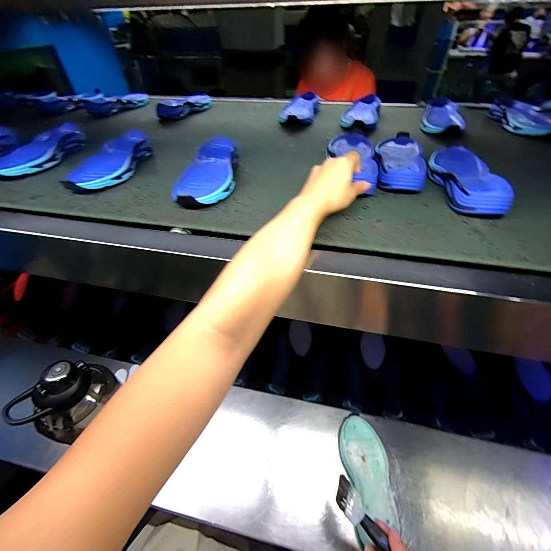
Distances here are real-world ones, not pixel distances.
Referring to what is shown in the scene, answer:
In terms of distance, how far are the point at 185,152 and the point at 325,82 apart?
3.270 feet

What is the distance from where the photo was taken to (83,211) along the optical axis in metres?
0.416

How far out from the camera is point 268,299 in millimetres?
246

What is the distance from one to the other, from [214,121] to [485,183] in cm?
63.1

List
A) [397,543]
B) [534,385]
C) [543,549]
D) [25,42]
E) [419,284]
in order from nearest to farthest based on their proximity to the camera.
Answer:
[419,284] → [397,543] → [543,549] → [534,385] → [25,42]

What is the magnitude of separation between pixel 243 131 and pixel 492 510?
91.7 centimetres

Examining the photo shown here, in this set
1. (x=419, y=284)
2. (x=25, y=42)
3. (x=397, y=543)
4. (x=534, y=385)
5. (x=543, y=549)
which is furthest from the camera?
(x=25, y=42)

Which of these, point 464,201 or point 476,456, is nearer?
point 464,201

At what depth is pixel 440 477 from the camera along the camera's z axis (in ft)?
1.652

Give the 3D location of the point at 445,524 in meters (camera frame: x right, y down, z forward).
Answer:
(0.290, 0.426, 0.458)

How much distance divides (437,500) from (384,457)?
0.104 m

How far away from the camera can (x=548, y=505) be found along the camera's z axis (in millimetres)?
477

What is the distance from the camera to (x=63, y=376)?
427 mm

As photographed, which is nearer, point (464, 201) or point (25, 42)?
point (464, 201)

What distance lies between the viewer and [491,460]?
52.1 cm

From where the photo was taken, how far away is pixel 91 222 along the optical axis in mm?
381

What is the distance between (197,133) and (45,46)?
0.863 meters

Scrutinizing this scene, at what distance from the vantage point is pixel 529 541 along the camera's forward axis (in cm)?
44.6

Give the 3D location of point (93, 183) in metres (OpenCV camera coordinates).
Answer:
(-0.305, -0.155, 0.449)

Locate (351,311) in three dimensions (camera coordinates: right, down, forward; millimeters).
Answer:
(211, 101, 744)

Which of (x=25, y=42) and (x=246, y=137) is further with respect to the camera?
(x=25, y=42)

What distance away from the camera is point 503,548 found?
442mm

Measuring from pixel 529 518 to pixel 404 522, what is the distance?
0.713 ft
